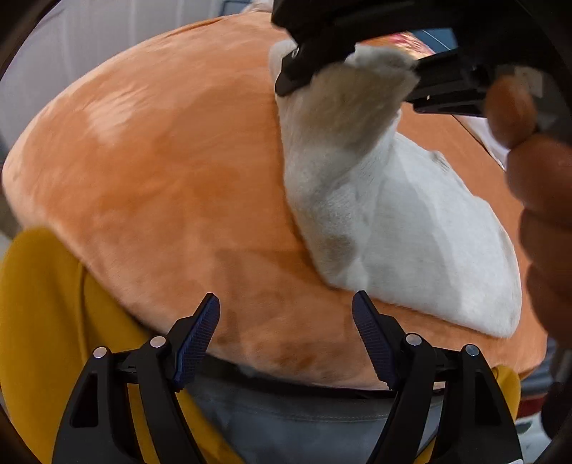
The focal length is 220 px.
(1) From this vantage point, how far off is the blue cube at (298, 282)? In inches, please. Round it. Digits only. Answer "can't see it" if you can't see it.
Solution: can't see it
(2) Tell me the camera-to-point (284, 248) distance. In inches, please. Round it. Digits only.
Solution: 7
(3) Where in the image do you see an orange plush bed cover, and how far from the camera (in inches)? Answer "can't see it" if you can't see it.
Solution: (172, 171), 6 inches
